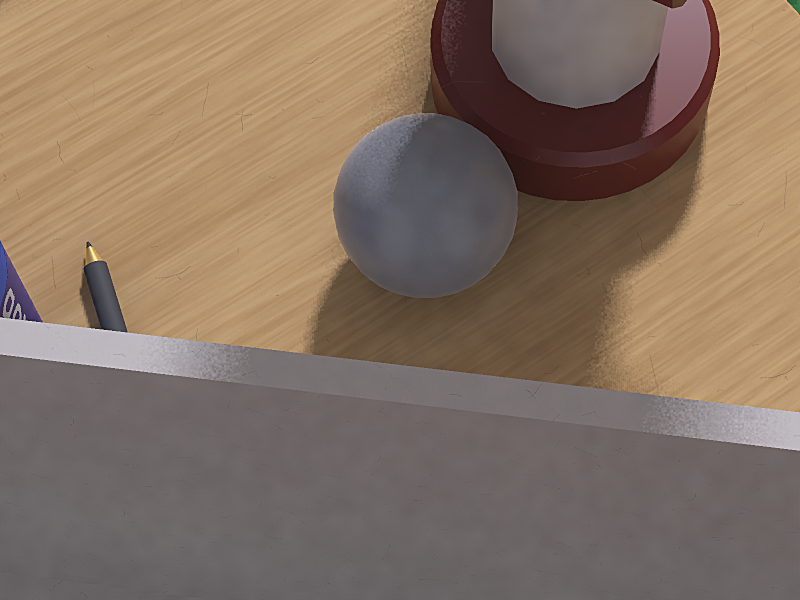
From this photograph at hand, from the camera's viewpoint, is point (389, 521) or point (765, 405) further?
point (765, 405)

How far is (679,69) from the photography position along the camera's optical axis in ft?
2.203

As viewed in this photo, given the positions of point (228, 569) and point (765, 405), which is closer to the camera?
point (228, 569)

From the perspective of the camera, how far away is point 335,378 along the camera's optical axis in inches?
16.77

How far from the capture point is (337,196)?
642 millimetres

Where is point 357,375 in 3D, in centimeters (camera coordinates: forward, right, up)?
(42.6, -1.0, -1.8)

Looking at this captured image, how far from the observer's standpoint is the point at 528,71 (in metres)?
0.655

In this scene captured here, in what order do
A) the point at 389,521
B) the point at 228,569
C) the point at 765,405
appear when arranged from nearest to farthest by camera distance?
the point at 389,521
the point at 228,569
the point at 765,405

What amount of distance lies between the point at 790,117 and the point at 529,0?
0.464ft

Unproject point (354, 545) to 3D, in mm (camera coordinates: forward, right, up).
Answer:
(540, -14, -73)

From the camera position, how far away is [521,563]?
1.747 ft

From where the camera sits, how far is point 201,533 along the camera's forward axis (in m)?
0.551

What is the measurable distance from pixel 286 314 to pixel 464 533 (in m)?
0.182

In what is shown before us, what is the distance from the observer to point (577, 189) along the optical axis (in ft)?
2.219

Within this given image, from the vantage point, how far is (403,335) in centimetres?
66.9

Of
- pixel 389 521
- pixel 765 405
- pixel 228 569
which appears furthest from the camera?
pixel 765 405

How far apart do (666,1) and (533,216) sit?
0.470ft

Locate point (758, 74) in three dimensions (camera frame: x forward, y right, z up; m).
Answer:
(0.710, 0.141, 0.089)

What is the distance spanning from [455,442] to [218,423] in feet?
0.198

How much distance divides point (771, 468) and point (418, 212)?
21.9 cm

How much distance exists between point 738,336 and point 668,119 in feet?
0.275

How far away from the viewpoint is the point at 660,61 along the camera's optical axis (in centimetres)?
67.3
